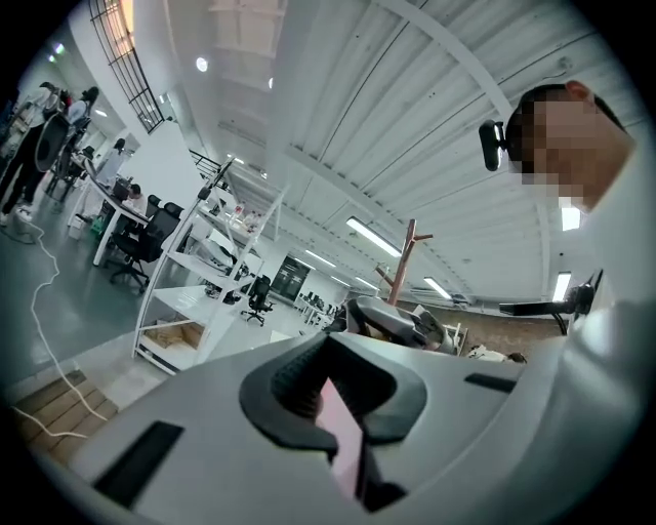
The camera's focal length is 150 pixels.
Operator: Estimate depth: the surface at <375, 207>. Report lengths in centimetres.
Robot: The surface at <375, 207> has a depth from the camera of 221.6 centimetres.
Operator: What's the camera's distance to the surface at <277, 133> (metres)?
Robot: Along the camera's viewing axis, the surface at <277, 133> is 1.452 metres out.
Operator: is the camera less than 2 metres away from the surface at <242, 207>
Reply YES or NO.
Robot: YES
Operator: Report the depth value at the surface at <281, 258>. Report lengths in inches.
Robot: The camera is separated from the surface at <281, 258> by 192.6 inches.
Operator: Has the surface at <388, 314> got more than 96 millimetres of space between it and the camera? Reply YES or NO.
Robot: YES
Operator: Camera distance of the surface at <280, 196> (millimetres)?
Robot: The camera sees the surface at <280, 196> at a depth of 1206 millimetres.
